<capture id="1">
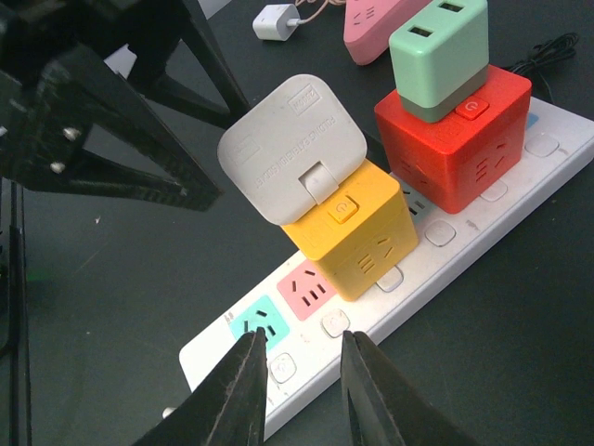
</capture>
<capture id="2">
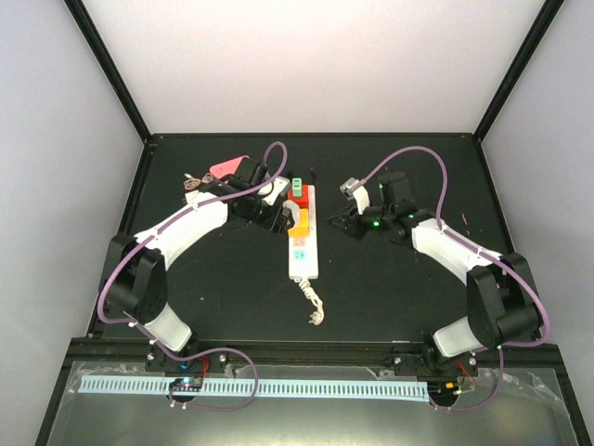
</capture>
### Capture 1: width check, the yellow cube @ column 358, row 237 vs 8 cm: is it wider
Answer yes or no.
No

